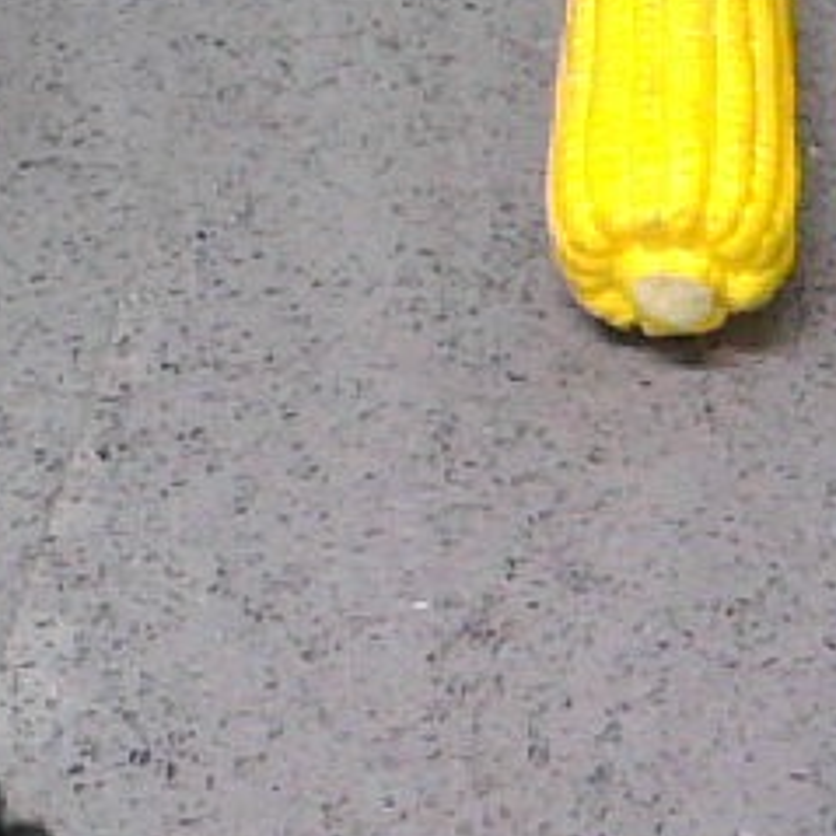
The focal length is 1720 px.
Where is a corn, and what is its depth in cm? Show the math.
Pixel: (676, 89)
Opposite edges: (564, 47), (792, 47)
Size in the image = 792 - 564 = 228 px
Real size ~ 4.8 cm
Depth = focal length * real size / size in the image = 1720 * 4.8 / 228 = 36.2 cm
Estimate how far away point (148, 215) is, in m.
0.380
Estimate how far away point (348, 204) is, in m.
0.385
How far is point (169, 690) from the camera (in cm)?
30.8
